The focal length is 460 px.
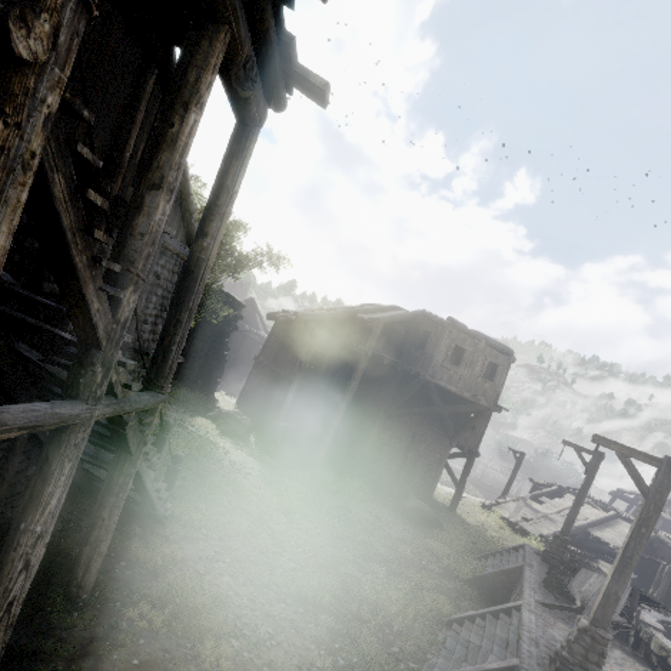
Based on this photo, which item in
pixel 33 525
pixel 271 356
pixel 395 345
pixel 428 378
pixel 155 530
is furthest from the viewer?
pixel 395 345

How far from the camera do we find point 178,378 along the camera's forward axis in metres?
29.7

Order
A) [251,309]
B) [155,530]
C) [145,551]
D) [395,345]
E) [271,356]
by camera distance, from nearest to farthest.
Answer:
[145,551], [155,530], [271,356], [395,345], [251,309]

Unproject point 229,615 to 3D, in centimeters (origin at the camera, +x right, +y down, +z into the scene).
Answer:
(-211, 560, 860)

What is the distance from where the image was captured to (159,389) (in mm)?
7602

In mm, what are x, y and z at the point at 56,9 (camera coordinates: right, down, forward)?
(-1847, -2135, 3136)

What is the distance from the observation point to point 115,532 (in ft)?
31.9

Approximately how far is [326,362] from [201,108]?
20104mm

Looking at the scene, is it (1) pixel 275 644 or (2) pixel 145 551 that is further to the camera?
(2) pixel 145 551

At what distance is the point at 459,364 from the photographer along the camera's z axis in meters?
22.9

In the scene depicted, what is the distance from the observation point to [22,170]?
321 cm

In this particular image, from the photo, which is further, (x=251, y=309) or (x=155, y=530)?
(x=251, y=309)

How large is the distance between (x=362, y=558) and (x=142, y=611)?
27.0 ft

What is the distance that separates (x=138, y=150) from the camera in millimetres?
8646

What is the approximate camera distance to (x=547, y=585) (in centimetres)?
1407

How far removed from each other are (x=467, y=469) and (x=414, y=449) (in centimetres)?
440

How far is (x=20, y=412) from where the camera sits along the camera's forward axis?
162 inches

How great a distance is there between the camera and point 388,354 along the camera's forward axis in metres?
23.8

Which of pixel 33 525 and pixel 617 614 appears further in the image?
pixel 617 614

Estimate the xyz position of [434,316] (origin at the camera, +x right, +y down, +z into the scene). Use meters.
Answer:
(4.92, -0.83, 23.42)

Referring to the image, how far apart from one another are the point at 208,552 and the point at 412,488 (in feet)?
54.3

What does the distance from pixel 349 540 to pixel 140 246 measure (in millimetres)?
13247

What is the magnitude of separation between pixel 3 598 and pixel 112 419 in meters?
2.53
